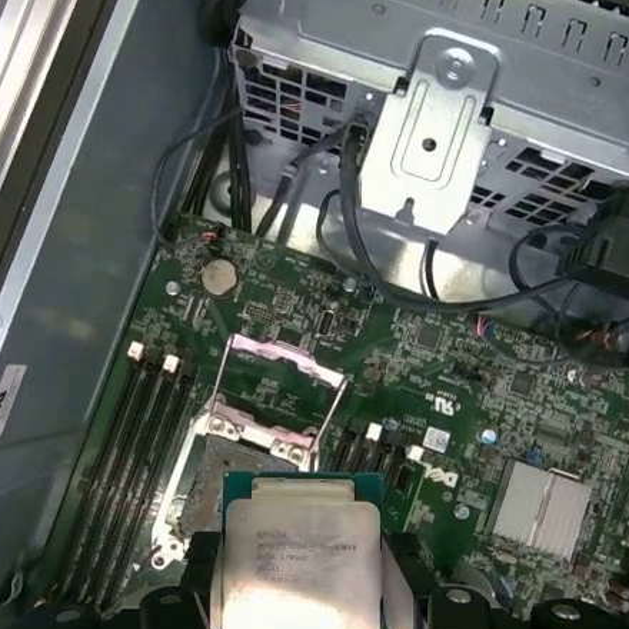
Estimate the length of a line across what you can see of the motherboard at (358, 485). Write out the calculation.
Actual size ≈ 30.2 cm
Endpoints: (101, 400), (619, 573)
Size in pixels = √((619 - 101)² + (573 - 400)²) = 546 px
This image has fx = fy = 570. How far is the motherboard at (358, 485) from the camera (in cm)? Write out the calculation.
Distance = focal length × actual size / size in pixels = 570 × 30.2 / 546 = 31.5 cm
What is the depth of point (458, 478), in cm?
31.4
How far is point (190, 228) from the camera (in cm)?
32.8
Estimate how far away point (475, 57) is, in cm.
24.7
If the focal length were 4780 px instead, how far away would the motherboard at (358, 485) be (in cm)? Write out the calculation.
Distance = focal length × actual size / size in pixels = 4780 × 30.2 / 546 = 264.4 cm
